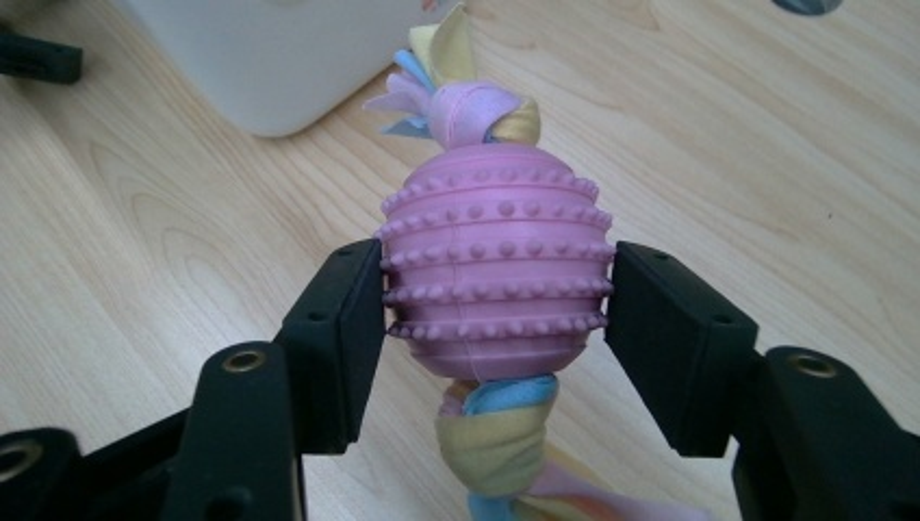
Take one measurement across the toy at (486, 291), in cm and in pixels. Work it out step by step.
Real size ≈ 4.7 cm
Edges: (397, 320), (612, 252)
Apparent size = √((612 - 397)² + (320 - 252)²) = 225 px
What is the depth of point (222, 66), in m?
0.198
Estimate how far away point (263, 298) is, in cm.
23.4
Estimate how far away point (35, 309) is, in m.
0.235
